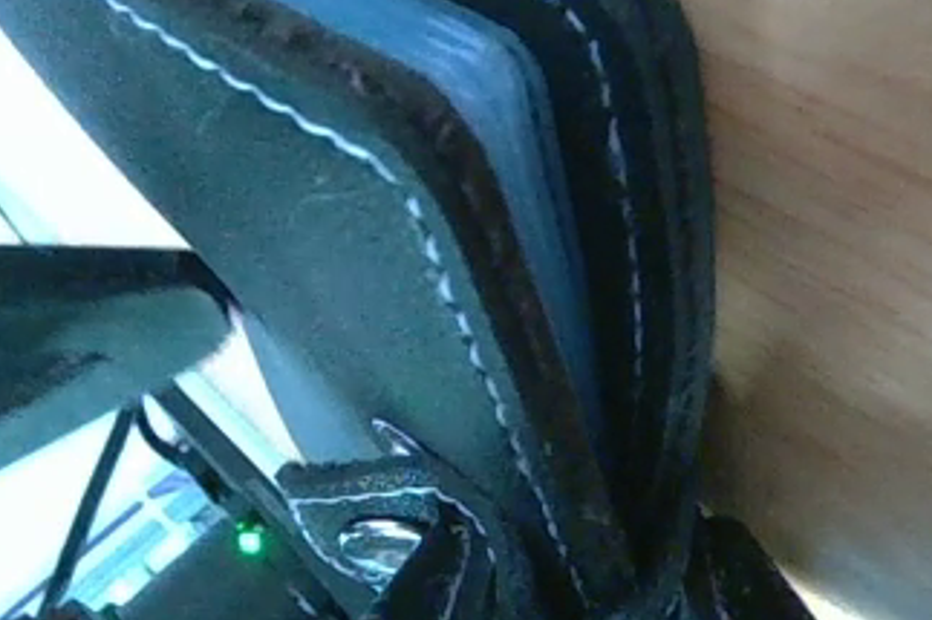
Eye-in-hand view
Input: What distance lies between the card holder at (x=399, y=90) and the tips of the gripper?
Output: About 5.8 cm straight-line.
